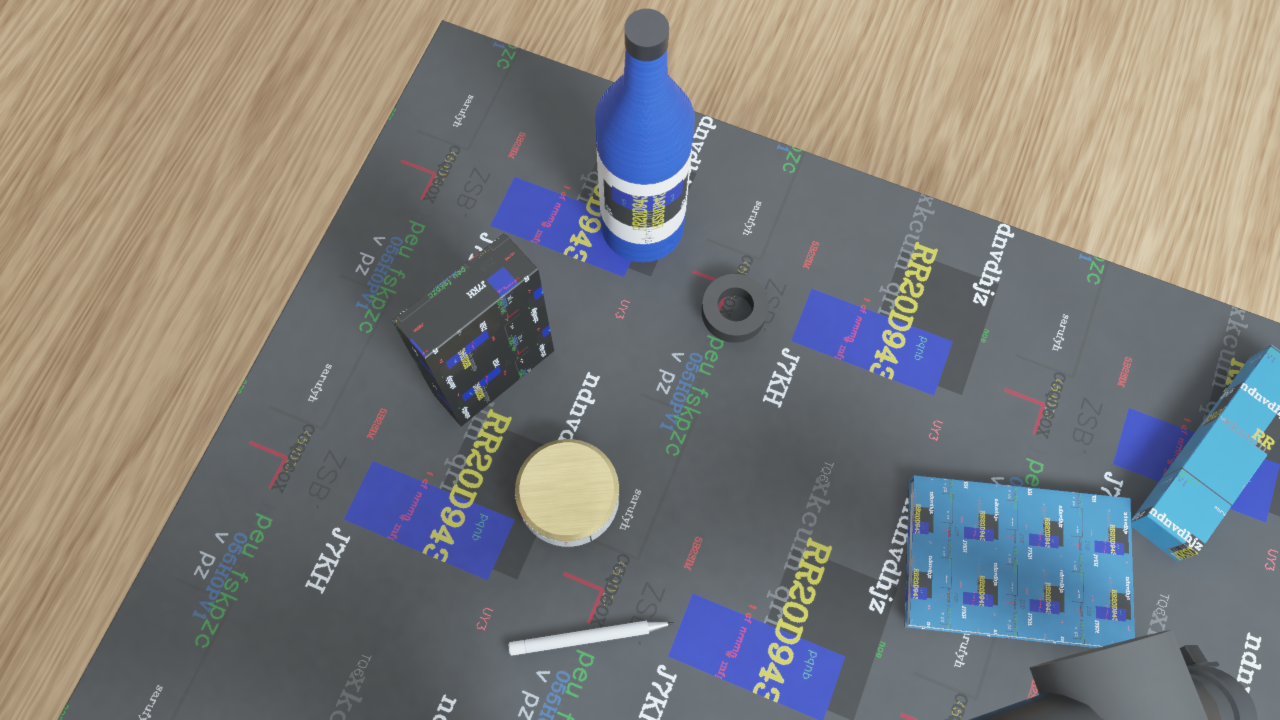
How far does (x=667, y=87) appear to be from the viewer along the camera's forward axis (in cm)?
81.4

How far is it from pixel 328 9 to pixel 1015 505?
155.7cm

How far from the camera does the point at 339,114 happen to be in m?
1.94

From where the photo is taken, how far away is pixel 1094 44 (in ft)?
6.54

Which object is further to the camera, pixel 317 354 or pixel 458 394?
pixel 317 354

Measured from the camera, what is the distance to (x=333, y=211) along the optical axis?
187.8 centimetres

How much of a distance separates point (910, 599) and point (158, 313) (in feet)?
4.49

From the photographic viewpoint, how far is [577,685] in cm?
90.8

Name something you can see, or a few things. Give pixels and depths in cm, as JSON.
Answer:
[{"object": "box", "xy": [479, 329], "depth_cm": 83.4}]

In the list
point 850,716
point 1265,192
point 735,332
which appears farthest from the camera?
point 1265,192

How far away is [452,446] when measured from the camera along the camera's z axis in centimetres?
97.0

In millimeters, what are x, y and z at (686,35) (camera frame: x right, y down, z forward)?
(82, -570, 1993)

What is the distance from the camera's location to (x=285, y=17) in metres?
2.00

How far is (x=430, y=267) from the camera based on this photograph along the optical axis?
40.30 inches

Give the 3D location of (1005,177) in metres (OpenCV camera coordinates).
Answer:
(0.615, -0.307, 1.908)

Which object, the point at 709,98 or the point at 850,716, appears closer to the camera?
the point at 850,716

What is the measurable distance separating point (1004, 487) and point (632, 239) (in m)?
0.38

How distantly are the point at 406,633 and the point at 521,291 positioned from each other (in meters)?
0.30
